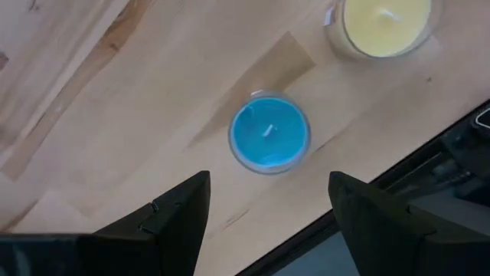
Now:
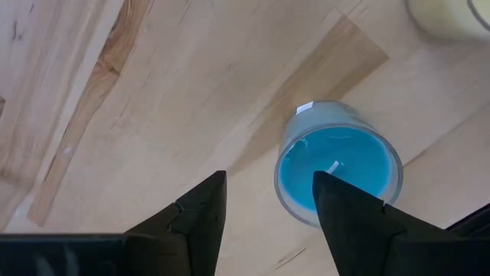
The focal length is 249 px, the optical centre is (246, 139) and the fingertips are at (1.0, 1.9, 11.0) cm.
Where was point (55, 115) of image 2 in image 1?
[54, 76]
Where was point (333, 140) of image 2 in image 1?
[271, 110]
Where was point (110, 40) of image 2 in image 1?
[116, 22]
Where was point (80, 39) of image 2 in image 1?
[90, 18]
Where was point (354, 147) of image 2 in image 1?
[284, 116]
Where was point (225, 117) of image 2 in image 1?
[196, 95]
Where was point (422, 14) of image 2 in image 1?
[333, 39]
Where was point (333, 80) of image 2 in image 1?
[278, 74]
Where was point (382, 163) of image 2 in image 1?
[300, 132]
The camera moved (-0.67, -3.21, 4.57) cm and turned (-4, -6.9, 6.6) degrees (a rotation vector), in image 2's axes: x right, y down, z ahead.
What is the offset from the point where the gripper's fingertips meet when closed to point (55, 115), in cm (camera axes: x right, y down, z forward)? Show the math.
In image 1: (54, 76)
Lens distortion: small
With the camera's turn undone = (54, 76) rotated by (4, 6.9, -6.6) degrees = (89, 83)
Disparity in x = 89 - 55 = 34 px
Pixels from centre = 89 - 246 = -157 px
Depth = (focal length × move right - pixels from centre × move ahead) / disparity = (249 × (-0.67) - (-157) × 4.57) / 34 = (-166.83 - (-717.49)) / 34 = 550.66 / 34 = 16.2 cm
Right of the camera ≈ -12.6 cm
Down from the camera ≈ -1.6 cm
From the fingertips = (right, down, depth) - fingertips = (-12.6, -1.6, 16.2) - (1.0, 1.9, 11.0) = (-13.6, -3.5, 5.2) cm
Between the fingers? no
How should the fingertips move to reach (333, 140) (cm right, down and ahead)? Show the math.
In image 1: (271, 110)
Lens distortion: small
With the camera's turn undone = (271, 110) rotated by (4, 6.9, -6.6) degrees = (298, 87)
Disparity in y = 87 - 140 = -53 px
Pixels from centre = 87 - 139 = -52 px
Depth = (focal length × move down - pixels from centre × move ahead) / disparity = (249 × (-3.21) - (-52) × 4.57) / (-53) = (-799.29 - (-237.64)) / (-53) = -561.65 / (-53) = 10.6 cm
Right of the camera = (x - centre x) × depth / focal length = (333 - 246) × 10.6 / 249 = 3.7 cm
Down from the camera = (y - centre y) × depth / focal length = (140 - 139) × 10.6 / 249 = 0.0 cm
From the fingertips = (right, down, depth) - fingertips = (3.7, 0.0, 10.6) - (1.0, 1.9, 11.0) = (2.7, -1.9, -0.4) cm
Between the fingers? no
